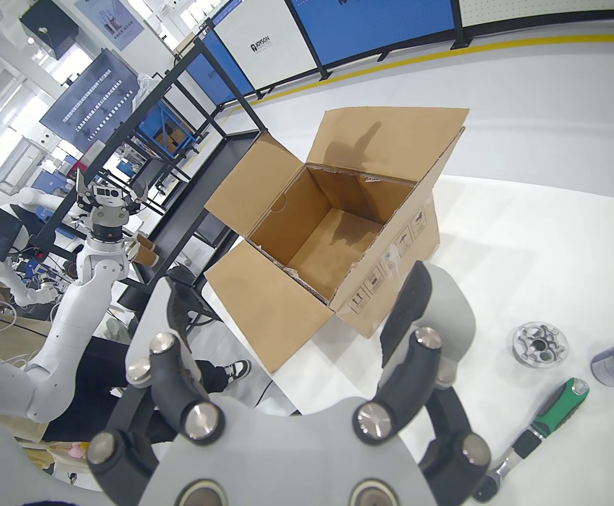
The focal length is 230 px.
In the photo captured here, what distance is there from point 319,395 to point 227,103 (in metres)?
4.559

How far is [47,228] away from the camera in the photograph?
0.596m

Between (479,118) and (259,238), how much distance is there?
153.2 centimetres

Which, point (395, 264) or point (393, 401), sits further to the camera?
point (395, 264)

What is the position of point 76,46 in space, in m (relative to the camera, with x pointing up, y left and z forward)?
(2.731, 2.862, 2.517)

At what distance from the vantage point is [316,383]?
460 millimetres

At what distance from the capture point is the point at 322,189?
0.603 metres

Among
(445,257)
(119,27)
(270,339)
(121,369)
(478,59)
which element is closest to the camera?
(270,339)

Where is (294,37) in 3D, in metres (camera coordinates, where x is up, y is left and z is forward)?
(2.379, 0.061, 2.293)

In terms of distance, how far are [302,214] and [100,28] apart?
3.923 meters

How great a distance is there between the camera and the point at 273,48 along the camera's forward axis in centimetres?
253.0

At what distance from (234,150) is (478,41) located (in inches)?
83.13

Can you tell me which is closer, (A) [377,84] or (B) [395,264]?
(B) [395,264]

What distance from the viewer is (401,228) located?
12.75 inches

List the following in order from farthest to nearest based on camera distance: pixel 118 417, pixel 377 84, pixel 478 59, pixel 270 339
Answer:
pixel 377 84 > pixel 478 59 > pixel 270 339 > pixel 118 417

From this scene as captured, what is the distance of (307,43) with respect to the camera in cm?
229.1

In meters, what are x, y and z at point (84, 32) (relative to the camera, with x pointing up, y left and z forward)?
(2.698, 2.557, 2.307)

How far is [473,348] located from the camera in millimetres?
351

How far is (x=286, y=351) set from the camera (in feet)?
1.053

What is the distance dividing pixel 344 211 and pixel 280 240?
18.8cm

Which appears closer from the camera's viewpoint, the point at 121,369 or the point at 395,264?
the point at 395,264

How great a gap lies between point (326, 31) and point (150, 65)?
8.154ft

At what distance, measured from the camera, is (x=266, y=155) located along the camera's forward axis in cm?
54.1
